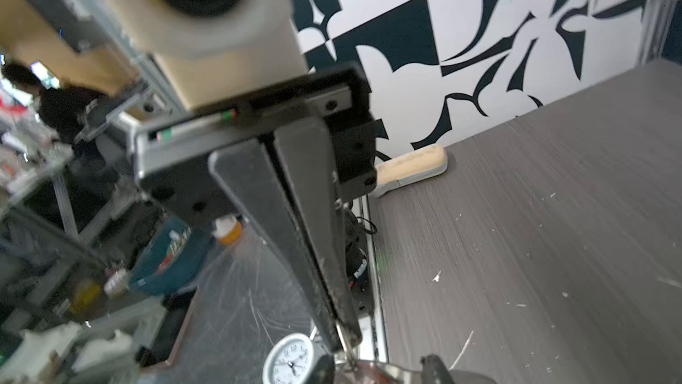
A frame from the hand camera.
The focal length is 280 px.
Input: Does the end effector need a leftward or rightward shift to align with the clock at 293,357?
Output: left
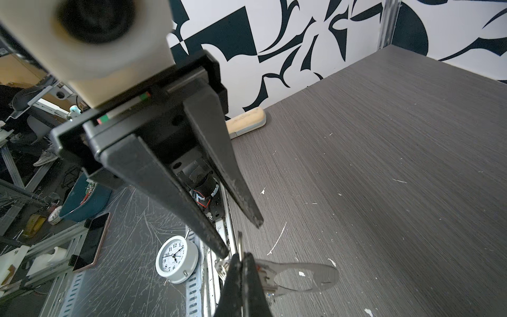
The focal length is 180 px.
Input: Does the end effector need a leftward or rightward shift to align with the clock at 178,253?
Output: left
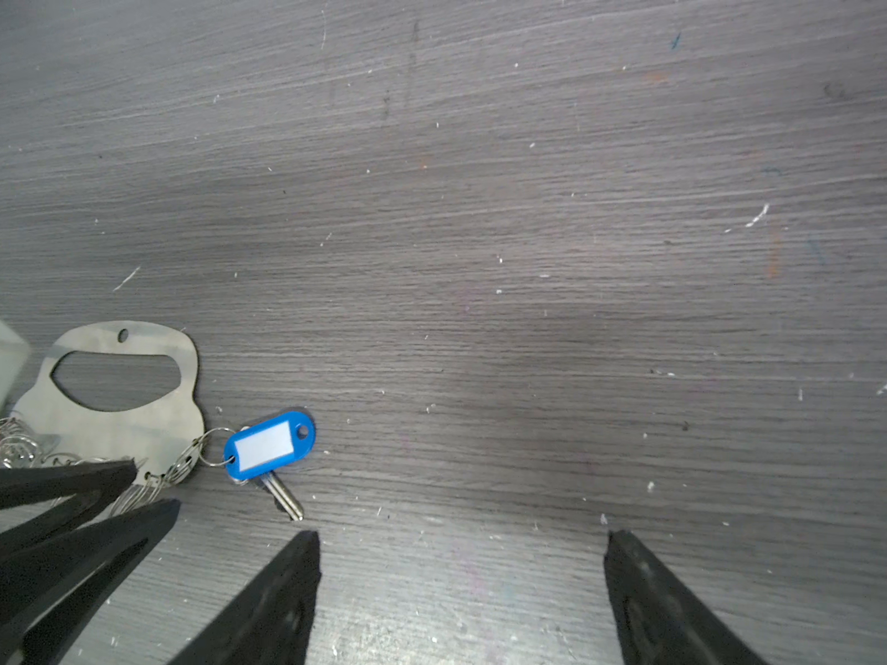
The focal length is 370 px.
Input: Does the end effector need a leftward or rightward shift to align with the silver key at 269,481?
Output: left
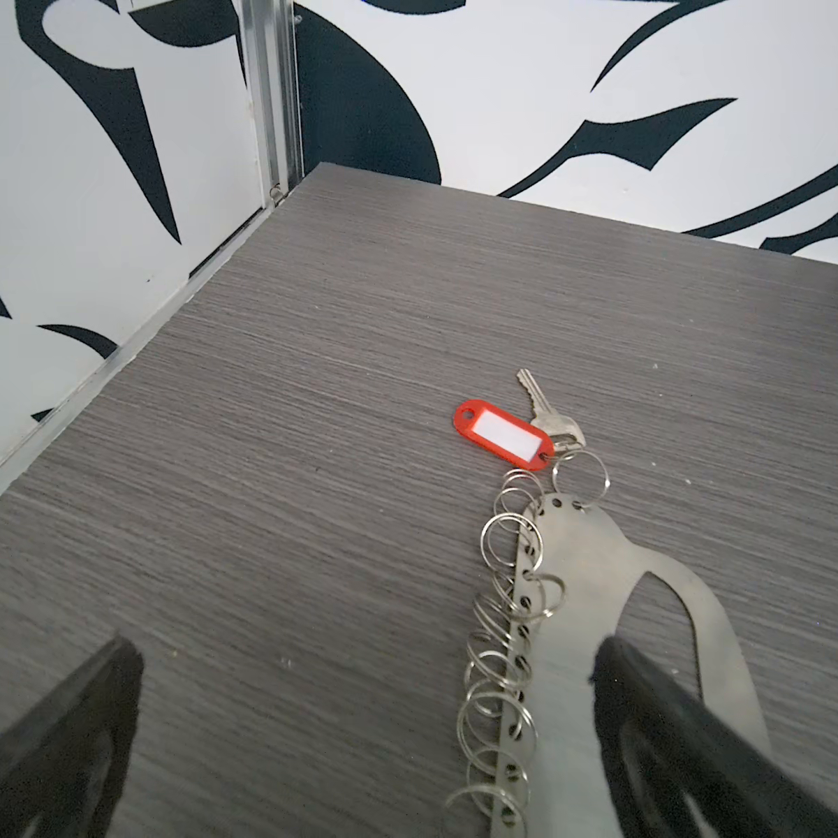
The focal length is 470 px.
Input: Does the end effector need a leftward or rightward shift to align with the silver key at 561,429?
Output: right
